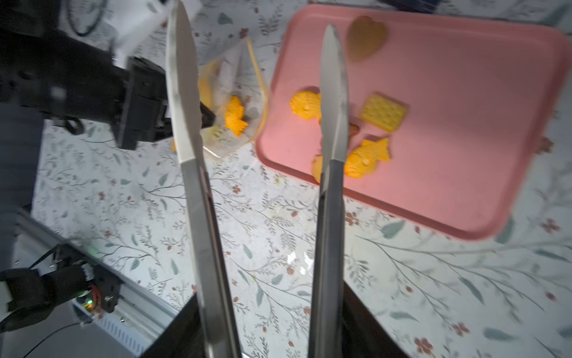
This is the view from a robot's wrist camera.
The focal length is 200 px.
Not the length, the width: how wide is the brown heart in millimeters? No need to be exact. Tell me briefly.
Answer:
It measures about 46 mm.
